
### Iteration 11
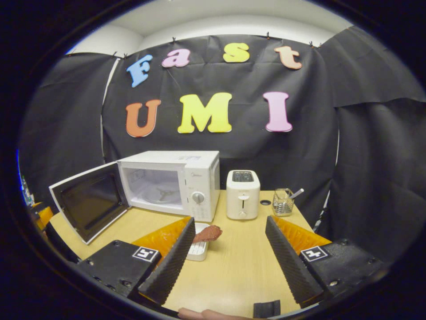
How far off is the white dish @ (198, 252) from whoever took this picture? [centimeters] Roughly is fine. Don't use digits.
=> Thirty centimetres
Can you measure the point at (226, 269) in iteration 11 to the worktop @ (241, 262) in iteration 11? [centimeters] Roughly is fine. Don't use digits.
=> Five centimetres
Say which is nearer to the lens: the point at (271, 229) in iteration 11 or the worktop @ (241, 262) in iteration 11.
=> The point at (271, 229) in iteration 11

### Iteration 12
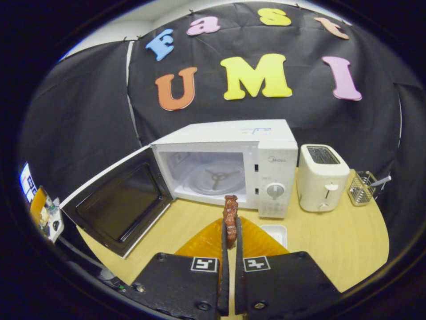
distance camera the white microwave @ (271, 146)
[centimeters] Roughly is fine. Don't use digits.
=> Twenty-seven centimetres
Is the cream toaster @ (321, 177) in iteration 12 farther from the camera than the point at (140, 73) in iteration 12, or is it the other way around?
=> The point at (140, 73) in iteration 12
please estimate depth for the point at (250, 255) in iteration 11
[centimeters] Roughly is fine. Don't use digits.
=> Thirty-one centimetres
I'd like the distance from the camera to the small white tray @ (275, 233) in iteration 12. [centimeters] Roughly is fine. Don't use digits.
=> Twenty-nine centimetres
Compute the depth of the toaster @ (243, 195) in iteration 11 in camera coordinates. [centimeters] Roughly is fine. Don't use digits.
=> Forty-nine centimetres
